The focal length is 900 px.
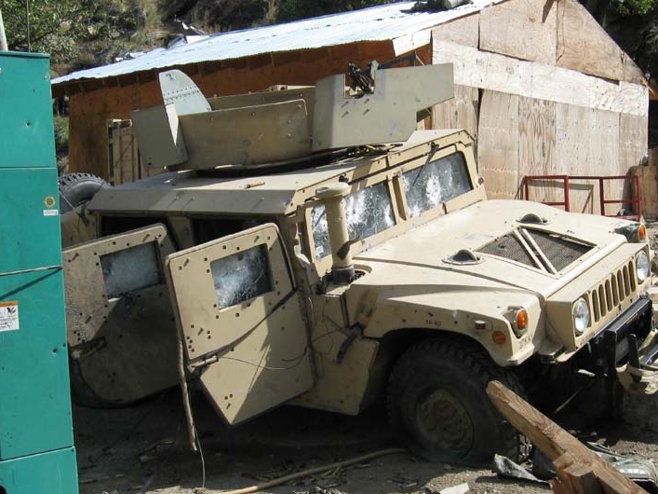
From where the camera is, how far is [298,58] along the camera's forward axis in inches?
425

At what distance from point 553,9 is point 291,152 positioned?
731 cm

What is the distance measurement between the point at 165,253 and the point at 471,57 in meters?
6.12

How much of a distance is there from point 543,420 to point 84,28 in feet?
65.7

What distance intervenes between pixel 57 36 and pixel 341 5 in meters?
10.4

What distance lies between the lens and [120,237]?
574cm

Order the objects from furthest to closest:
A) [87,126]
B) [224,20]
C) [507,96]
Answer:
[224,20] > [87,126] > [507,96]

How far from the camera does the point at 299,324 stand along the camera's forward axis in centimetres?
579

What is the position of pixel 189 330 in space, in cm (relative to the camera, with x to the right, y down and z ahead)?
(-82, 49, 526)

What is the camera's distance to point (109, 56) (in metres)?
27.6

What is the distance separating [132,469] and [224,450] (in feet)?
2.13

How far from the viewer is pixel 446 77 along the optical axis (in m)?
6.74

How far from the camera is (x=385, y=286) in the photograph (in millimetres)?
5495

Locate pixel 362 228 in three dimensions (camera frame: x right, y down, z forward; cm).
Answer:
(23, -12, 616)

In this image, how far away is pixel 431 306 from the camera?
5257mm

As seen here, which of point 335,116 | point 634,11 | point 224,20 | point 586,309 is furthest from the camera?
point 224,20

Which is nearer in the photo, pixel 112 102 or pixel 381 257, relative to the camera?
pixel 381 257

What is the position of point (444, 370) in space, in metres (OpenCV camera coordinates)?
(0.70, 0.75, 5.46)

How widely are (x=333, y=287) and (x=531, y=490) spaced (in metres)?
1.71

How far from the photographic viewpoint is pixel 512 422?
4.90 meters

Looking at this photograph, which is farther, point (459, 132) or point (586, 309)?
point (459, 132)

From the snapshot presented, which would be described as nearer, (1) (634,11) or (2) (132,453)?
(2) (132,453)

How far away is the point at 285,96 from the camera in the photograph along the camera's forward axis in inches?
287
